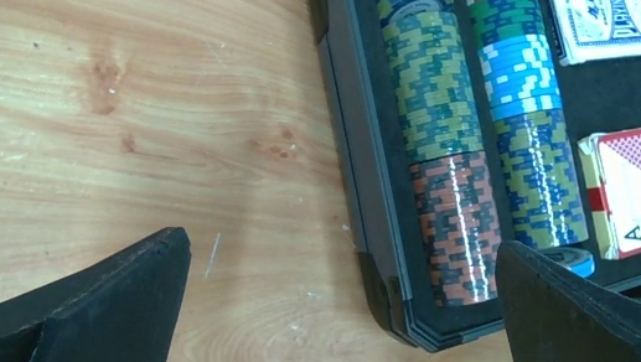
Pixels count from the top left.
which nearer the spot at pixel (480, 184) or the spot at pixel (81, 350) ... the spot at pixel (81, 350)
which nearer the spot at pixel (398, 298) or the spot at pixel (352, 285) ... the spot at pixel (398, 298)
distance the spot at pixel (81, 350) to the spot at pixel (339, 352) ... 20 cm
